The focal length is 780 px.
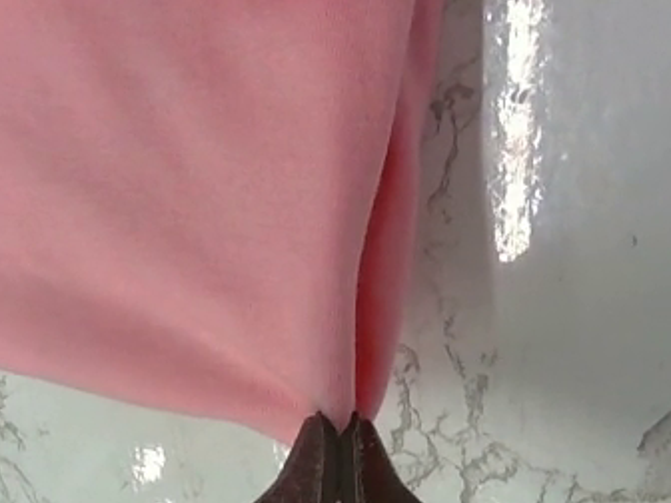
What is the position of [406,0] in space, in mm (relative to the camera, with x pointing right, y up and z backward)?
(12, 41, -133)

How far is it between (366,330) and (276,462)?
0.065 m

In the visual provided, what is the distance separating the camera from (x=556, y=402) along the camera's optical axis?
0.494ft

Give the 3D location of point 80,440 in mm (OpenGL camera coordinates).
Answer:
(-82, -61, -249)

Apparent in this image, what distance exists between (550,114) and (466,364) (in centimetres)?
5.3

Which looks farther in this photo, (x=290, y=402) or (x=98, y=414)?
(x=98, y=414)

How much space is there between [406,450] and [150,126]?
90 millimetres

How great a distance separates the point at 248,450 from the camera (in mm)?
205

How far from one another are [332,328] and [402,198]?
28 mm

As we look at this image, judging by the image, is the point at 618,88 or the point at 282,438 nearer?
the point at 618,88

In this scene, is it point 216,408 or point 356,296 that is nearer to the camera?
point 356,296

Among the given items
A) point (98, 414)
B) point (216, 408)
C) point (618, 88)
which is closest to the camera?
point (618, 88)

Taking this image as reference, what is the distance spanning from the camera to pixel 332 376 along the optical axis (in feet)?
0.493

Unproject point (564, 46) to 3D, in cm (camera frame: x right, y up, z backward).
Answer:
(3.7, 3.3, -13.0)

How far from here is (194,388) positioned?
0.174 metres

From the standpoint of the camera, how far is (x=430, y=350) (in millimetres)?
163

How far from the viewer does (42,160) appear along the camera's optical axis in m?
0.181

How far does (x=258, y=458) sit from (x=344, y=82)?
108 mm

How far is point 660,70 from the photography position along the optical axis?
0.123 metres

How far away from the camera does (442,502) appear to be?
17.4 centimetres

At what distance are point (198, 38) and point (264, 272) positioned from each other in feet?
0.153

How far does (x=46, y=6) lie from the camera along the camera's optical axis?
0.174 meters

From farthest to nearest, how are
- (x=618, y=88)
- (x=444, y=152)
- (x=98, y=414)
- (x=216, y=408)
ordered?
(x=98, y=414) → (x=216, y=408) → (x=444, y=152) → (x=618, y=88)
